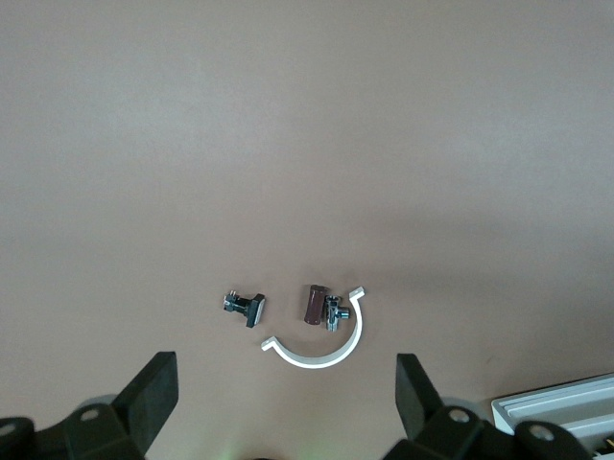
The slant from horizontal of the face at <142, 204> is 0 deg.
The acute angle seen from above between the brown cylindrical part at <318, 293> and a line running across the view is 78 deg.
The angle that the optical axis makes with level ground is 79 deg.
